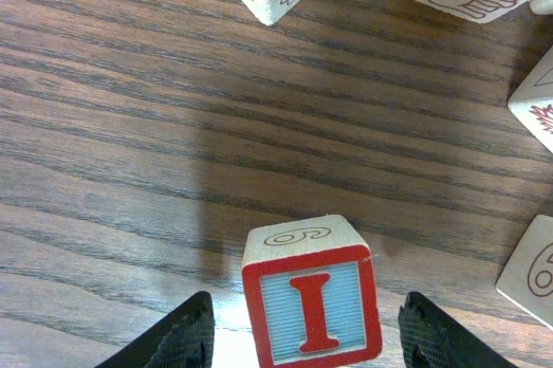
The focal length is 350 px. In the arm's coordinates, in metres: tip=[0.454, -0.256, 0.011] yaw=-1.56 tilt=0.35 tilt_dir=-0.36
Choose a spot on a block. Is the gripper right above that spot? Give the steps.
Block: pixel (309, 287)
Where the gripper would land: (300, 312)
Gap right in the picture ~ 0.000 m
Gap up in the picture ~ 0.014 m
Picture right, in the arm's axes = (cos(yaw), sin(yaw)) = (cos(-1.56), sin(-1.56)) = (0.011, -1.000)
Picture up, in the arm's axes = (-sin(yaw), cos(yaw)) = (1.000, 0.011)
Move = gap right * picture right + gap up * picture up = 0.000 * (0.011, -1.000) + 0.014 * (1.000, 0.011) = (0.014, 0.000) m
Goal = tip + move = (0.454, -0.256) + (0.014, 0.000) = (0.468, -0.256) m
Length of the move = sqrt(0.014**2 + 0.000**2) = 0.014 m
Lined up (within 0.02 m)? 0.014 < 0.02, so yes
